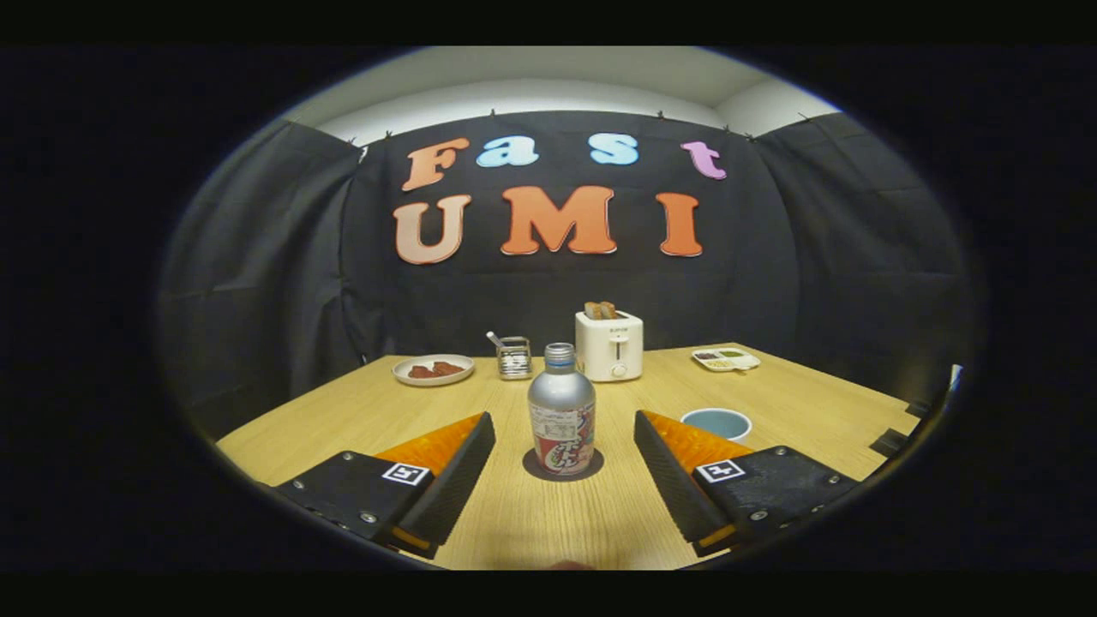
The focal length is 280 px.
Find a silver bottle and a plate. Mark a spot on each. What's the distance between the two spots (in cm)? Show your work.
Silver bottle: at (561, 388), depth ≈ 24.6 cm
Plate: at (424, 361), depth ≈ 68.6 cm
Difference in the image plane ≈ 35.8 cm
Depth difference = 68.6 − 24.6 = 44.0 cm
Total distance = √(difference in the image plane² + depth difference²) = √(35.8² + 44.0²) = 56.7 cm
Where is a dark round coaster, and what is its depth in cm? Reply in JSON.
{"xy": [531, 465], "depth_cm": 28.5}
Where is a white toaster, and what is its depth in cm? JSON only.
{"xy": [607, 337], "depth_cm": 52.4}
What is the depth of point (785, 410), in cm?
31.6
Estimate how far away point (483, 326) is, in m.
0.910
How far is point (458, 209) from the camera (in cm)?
85.0
